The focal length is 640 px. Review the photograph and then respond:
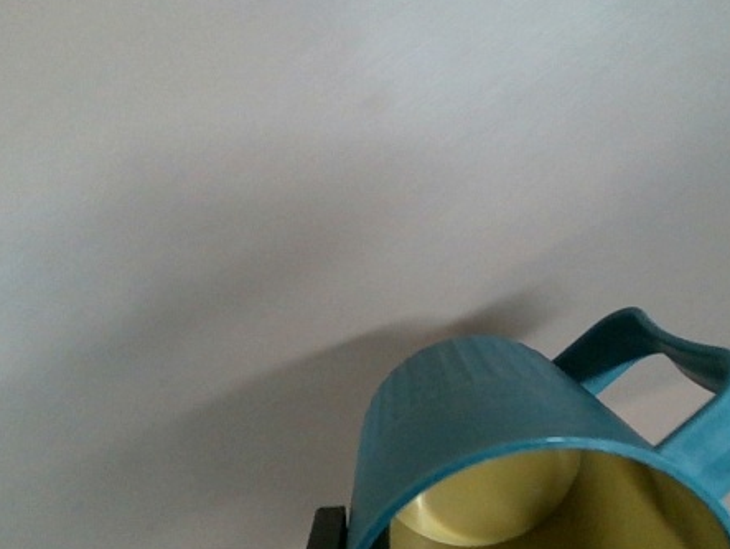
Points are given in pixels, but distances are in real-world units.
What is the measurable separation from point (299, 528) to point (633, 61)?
0.804 ft

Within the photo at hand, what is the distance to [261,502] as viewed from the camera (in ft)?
0.939

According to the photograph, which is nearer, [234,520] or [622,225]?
[622,225]

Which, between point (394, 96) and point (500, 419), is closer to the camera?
point (500, 419)

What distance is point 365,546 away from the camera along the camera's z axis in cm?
12.1

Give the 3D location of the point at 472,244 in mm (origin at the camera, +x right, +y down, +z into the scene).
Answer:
(44, -12, 262)

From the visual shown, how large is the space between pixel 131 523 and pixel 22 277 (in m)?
0.119

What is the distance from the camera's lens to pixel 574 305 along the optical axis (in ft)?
0.881

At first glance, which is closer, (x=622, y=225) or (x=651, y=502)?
(x=651, y=502)

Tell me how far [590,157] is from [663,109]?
0.034 metres

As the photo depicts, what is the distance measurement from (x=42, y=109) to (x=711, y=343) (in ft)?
0.956

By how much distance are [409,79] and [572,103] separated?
0.213 ft

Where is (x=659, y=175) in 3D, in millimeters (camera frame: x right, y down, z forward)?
(121, -41, 257)

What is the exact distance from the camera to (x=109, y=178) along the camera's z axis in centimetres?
25.6

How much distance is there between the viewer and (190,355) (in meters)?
0.271

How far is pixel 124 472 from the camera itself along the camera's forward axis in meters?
0.282

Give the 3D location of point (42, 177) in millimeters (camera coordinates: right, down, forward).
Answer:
(-125, -38, 255)

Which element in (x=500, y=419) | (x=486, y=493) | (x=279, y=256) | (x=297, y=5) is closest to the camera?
(x=500, y=419)

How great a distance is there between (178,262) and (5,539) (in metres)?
0.155

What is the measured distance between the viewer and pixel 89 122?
0.251m

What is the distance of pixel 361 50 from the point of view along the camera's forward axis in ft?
0.808

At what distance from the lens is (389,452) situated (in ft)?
0.451

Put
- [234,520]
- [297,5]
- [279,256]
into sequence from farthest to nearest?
[234,520], [279,256], [297,5]
